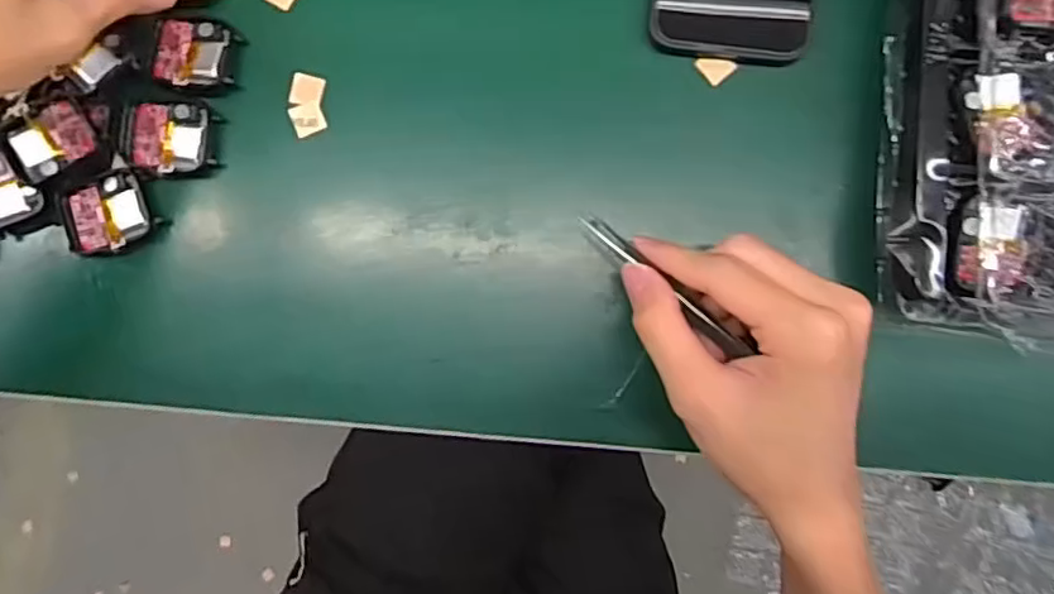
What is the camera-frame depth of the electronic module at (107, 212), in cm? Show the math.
Edges: (65, 230), (147, 201)
Actual size across the line of sight ~ 4.4 cm
Size in the image = sqrt((147 - 65)**2 + (230 - 201)**2) = 87 px
Focal length ~ 730 px
Depth = focal length * actual size / size in the image = 730 * 4.4 / 87 = 36.9 cm
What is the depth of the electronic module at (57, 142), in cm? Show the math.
Edges: (15, 160), (87, 117)
Actual size across the line of sight ~ 4.1 cm
Size in the image = sqrt((87 - 15)**2 + (160 - 117)**2) = 84 px
Depth = focal length * actual size / size in the image = 730 * 4.1 / 84 = 35.6 cm
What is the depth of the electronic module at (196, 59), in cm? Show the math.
Edges: (152, 56), (238, 55)
Actual size across the line of sight ~ 4.3 cm
Size in the image = sqrt((238 - 152)**2 + (56 - 55)**2) = 86 px
Depth = focal length * actual size / size in the image = 730 * 4.3 / 86 = 36.5 cm
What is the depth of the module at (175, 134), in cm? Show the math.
Edges: (118, 139), (217, 139)
Actual size across the line of sight ~ 4.9 cm
Size in the image = 217 - 118 = 99 px
Depth = focal length * actual size / size in the image = 730 * 4.9 / 99 = 36.1 cm
